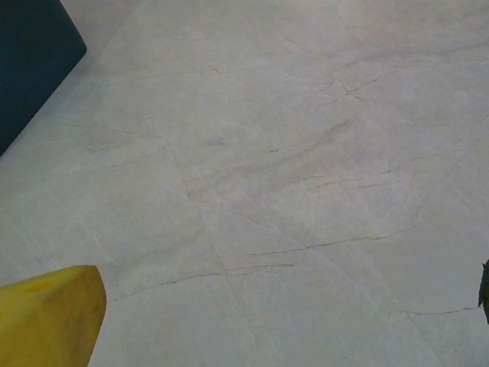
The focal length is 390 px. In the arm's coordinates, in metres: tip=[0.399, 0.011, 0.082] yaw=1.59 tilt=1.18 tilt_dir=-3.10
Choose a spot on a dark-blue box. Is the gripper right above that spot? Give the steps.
Dark-blue box: at (30, 40)
Where the gripper would land: (307, 354)
Offset right in the image ≈ -0.161 m
Offset up in the image ≈ 0.163 m
Image right, in the arm's axes = (cos(yaw), sin(yaw)) = (cos(1.59), sin(1.59)) = (-0.019, 1.000)
Image up, in the arm's axes = (-sin(yaw), cos(yaw)) = (-1.000, -0.019)
Move = offset right × image right + offset up × image up = -0.161 × (-0.019, 1.000) + 0.163 × (-1.000, -0.019) = (-0.160, -0.164) m
Goal = tip + move = (0.399, 0.011) + (-0.160, -0.164) = (0.239, -0.153) m
Length of the move = √((-0.160)² + (-0.164)²) = 0.229 m
Lined up (within 0.02 m)? 0.229 ≥ 0.02, so no
